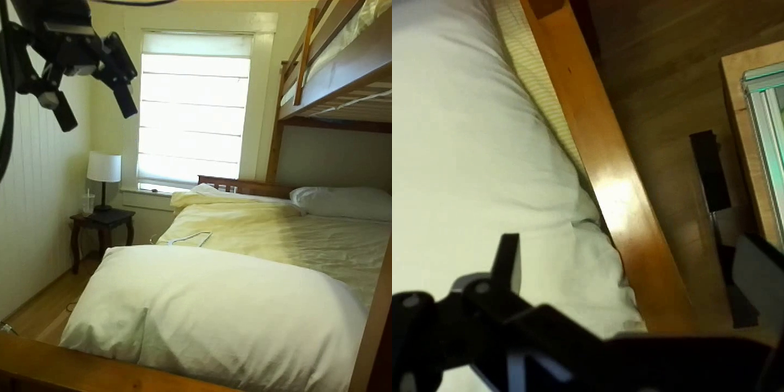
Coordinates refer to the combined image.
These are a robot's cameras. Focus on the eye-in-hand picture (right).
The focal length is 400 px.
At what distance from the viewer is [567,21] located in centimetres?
58.7

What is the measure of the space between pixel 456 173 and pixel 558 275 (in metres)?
0.201

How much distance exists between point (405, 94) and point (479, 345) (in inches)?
21.15

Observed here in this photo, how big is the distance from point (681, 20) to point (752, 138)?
886 mm

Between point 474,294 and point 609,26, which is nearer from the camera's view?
point 474,294

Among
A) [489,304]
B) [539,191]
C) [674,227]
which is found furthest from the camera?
[674,227]

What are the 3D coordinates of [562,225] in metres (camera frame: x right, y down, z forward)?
(-0.034, 0.038, 0.519)

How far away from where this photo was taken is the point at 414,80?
1.858ft

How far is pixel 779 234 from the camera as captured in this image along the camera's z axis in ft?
2.163

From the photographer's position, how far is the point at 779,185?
25.91 inches

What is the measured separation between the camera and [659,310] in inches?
21.02

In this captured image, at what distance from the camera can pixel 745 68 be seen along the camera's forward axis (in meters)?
0.703

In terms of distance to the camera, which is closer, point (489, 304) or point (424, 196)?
point (489, 304)

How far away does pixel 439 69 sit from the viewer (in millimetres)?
579

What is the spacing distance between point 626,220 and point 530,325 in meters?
0.449

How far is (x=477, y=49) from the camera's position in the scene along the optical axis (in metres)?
0.600

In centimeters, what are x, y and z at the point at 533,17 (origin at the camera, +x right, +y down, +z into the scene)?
(-8.2, -26.7, 59.4)

